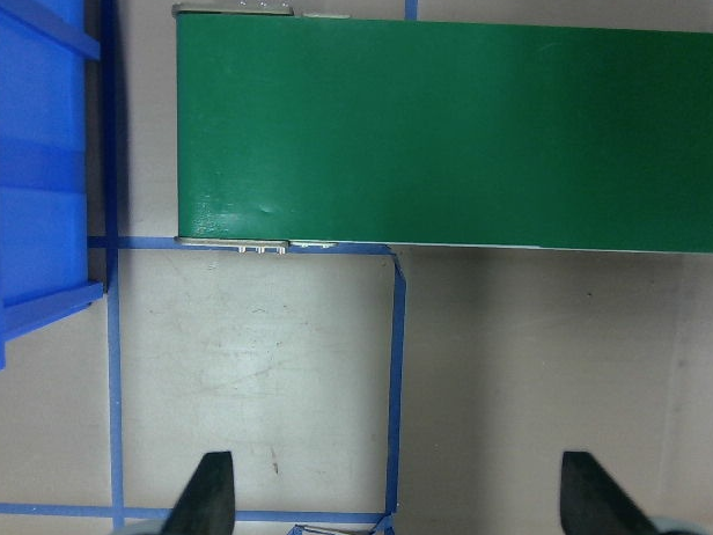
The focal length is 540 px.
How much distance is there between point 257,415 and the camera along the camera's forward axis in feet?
1.526

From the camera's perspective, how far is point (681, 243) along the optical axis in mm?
379

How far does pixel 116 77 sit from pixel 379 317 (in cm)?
28.9

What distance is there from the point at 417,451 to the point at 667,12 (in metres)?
0.418

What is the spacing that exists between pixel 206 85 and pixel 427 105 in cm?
15.1

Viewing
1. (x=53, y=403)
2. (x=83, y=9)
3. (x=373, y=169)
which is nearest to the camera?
(x=373, y=169)

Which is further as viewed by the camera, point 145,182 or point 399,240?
point 145,182

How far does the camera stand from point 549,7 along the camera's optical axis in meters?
0.428

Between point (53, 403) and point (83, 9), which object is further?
point (53, 403)

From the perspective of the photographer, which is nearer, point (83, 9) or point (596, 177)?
point (596, 177)

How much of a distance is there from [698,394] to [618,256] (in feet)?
0.472

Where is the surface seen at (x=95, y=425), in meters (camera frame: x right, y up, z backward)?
(-0.226, -0.137, -0.465)

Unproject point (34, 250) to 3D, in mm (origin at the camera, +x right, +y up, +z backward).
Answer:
(-218, 11, -365)

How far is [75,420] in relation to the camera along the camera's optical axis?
1.525 ft

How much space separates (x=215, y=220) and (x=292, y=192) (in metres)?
0.057

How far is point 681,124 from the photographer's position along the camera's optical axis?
0.371 meters

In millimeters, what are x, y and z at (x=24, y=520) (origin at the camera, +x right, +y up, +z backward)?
(-294, -225, -475)

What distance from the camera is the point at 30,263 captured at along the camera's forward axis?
36.1 cm

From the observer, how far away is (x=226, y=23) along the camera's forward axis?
1.183 feet

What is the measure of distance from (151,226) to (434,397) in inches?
11.02

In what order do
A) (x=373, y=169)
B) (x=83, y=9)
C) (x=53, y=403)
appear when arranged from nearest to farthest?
(x=373, y=169), (x=83, y=9), (x=53, y=403)

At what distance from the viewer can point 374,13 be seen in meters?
0.428

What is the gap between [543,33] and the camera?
1.190 feet
